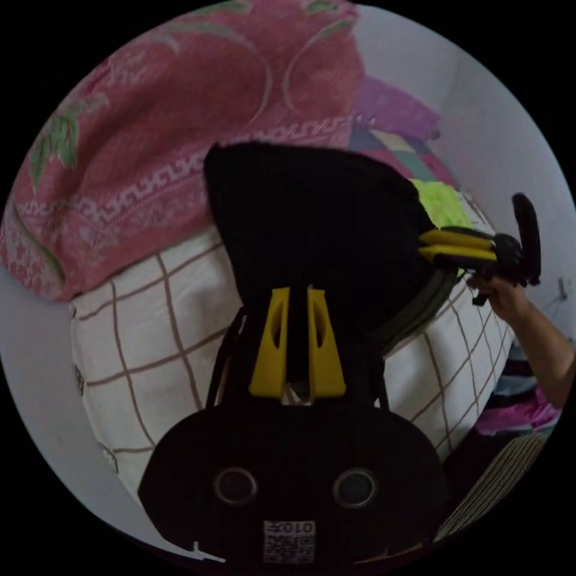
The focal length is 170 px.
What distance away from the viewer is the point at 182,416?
277mm

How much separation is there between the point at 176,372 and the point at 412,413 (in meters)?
0.619

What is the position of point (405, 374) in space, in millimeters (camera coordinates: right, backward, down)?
(298, -354, 211)

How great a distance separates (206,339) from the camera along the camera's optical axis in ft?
1.131

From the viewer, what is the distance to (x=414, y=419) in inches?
12.45

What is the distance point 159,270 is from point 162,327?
6.06 inches

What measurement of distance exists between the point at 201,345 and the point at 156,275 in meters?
0.230

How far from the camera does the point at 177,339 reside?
0.334m

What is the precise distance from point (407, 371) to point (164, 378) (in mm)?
612

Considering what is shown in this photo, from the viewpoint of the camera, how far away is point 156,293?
354 millimetres

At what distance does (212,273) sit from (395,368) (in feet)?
1.698

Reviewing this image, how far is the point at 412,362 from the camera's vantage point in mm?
365

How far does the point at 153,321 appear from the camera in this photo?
1.101 ft

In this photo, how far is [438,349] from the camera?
1.257 ft

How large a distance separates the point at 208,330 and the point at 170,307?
120mm

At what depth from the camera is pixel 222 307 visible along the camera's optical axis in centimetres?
36.8

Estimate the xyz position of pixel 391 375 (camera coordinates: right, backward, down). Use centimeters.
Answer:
(25.1, -35.1, 20.5)

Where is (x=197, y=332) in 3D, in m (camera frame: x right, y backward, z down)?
(-0.216, -0.346, 0.086)
